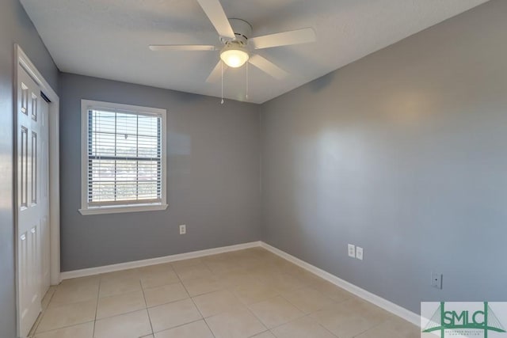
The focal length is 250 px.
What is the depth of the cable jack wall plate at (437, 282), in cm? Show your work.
Edge pixels: (437, 273), (437, 288)
Real span ≈ 12.0 cm
Span in the image = 288 - 273 = 15 px
Depth = focal length · real span / span in the image = 250 · 12.0 / 15 = 200.0 cm
